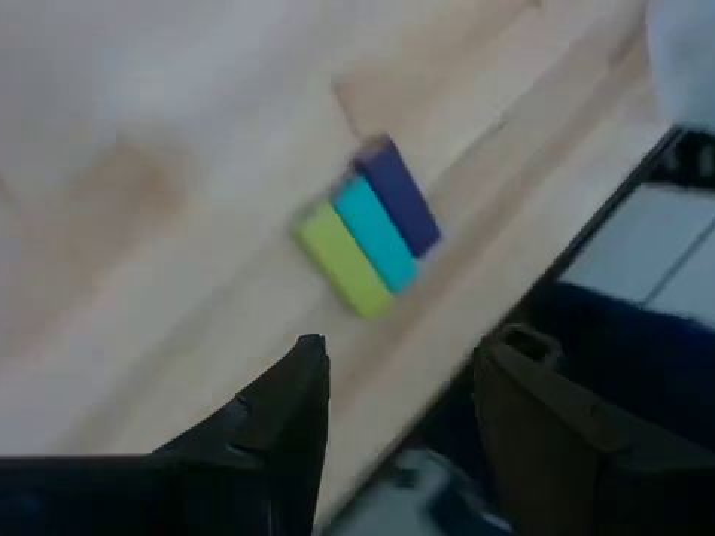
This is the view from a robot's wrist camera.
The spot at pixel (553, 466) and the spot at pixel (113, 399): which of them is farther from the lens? the spot at pixel (113, 399)
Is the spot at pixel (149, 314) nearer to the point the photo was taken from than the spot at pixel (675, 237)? yes
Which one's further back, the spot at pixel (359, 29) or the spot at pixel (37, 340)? the spot at pixel (359, 29)
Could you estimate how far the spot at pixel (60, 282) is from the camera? approx. 0.215 m
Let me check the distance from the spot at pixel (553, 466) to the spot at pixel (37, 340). approx. 0.228 m
